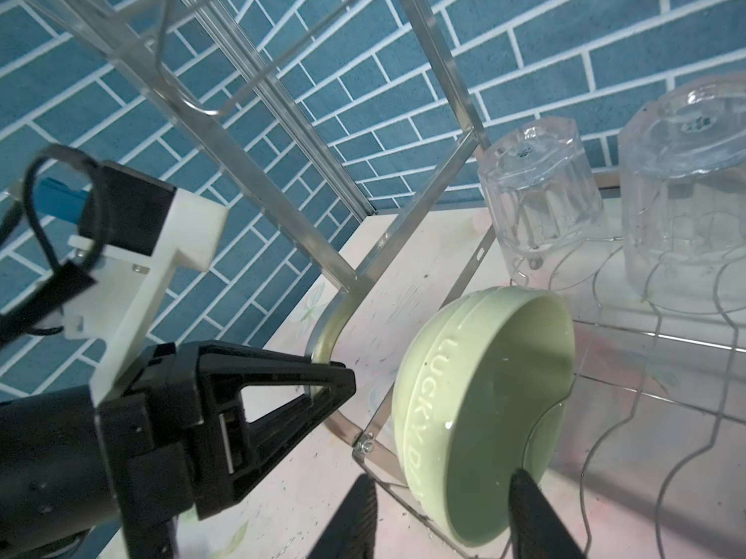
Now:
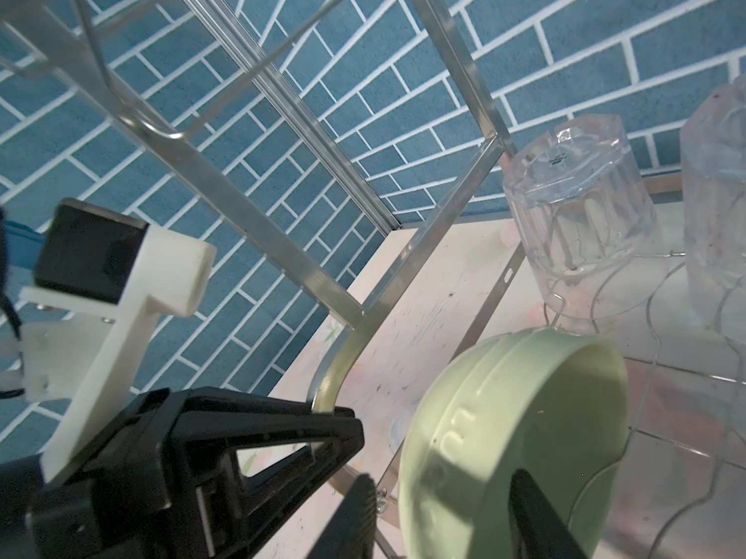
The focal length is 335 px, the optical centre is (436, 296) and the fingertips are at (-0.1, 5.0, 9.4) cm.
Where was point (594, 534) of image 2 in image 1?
[543, 462]
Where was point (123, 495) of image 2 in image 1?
[167, 409]
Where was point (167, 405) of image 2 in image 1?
[182, 351]
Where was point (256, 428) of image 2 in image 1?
[268, 369]
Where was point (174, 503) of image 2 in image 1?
[205, 422]
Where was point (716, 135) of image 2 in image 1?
[642, 140]
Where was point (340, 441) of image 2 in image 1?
[335, 386]
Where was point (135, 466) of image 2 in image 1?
[176, 386]
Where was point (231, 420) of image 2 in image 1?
[245, 361]
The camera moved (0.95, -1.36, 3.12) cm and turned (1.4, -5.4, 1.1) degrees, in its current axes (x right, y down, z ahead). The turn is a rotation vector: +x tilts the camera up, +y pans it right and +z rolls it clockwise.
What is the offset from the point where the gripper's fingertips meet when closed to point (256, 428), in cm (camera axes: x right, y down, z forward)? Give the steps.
In image 1: (268, 369)
Lens distortion: small
With the camera's turn undone = (268, 369) rotated by (-1.4, 5.4, -1.1) degrees = (306, 377)
Shift in y = 377 − 428 = -51 px
Pixels from centre = 377 − 296 = 81 px
Depth = (focal length × move down − pixels from centre × move ahead) / shift = (335 × (-1.36) − 81 × 3.12) / (-51) = (-455.6 − 252.72) / (-51) = -708.32 / (-51) = 13.9 cm
Right of the camera ≈ -7.5 cm
Down from the camera ≈ 5.1 cm
Offset = (right, down, depth) − fingertips = (-7.5, 5.1, 13.9) − (-0.1, 5.0, 9.4) = (-7.4, 0.1, 4.5) cm
If I closed now, would that point be between the fingertips? no
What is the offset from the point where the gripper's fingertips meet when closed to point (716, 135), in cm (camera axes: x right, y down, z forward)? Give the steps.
In image 1: (642, 140)
Lens distortion: small
With the camera's turn undone = (642, 140) rotated by (-1.4, 5.4, -1.1) degrees = (682, 136)
Shift in x = 682 − 716 = -34 px
Pixels from centre = 682 − 436 = 246 px
Depth = (focal length × move right − pixels from centre × move ahead) / shift = (335 × 0.95 − 246 × 3.12) / (-34) = (318.25 − 767.52) / (-34) = -449.27 / (-34) = 13.2 cm
Right of the camera ≈ 11.0 cm
Down from the camera ≈ -6.0 cm
Offset = (right, down, depth) − fingertips = (11.0, -6.0, 13.2) − (-0.1, 5.0, 9.4) = (11.1, -11.0, 3.8) cm
If I closed now, would that point be between the fingertips? no
